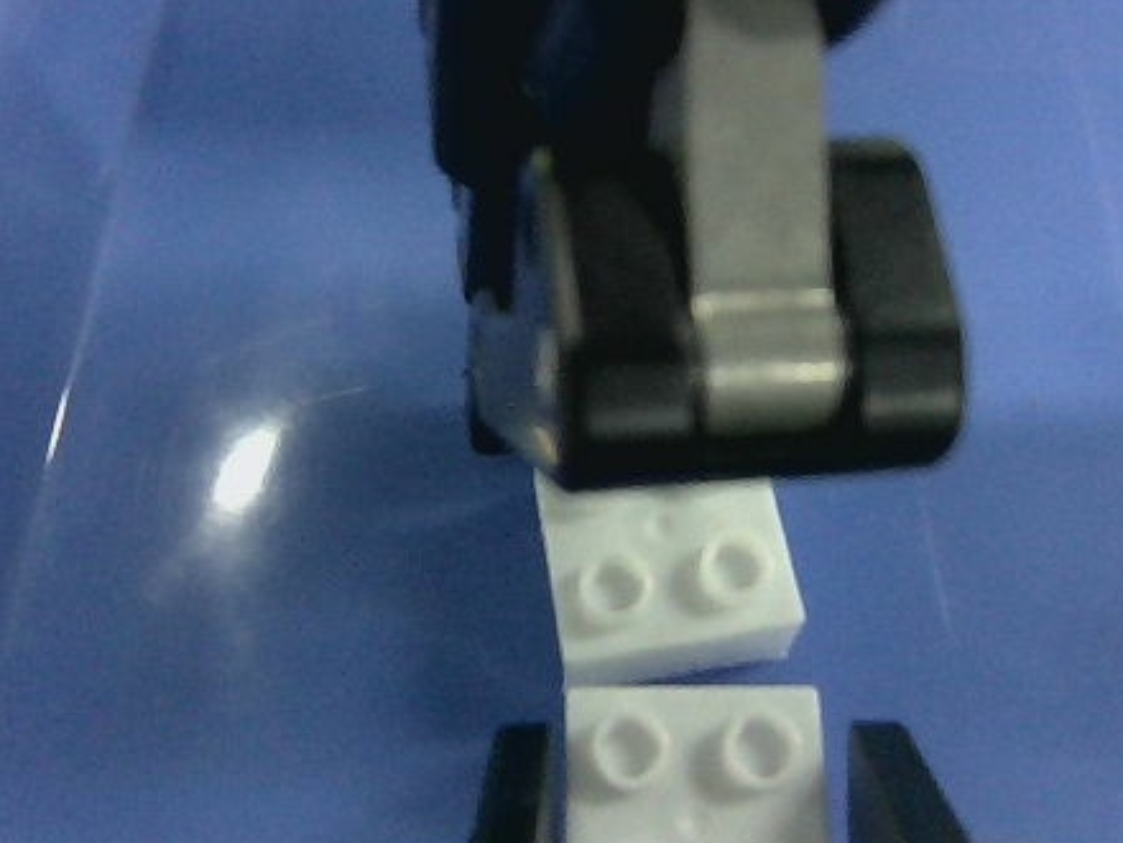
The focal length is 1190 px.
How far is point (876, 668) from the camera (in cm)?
17.2
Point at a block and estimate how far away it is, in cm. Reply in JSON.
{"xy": [695, 785], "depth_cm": 14.1}
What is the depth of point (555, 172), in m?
0.076
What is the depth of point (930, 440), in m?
0.074
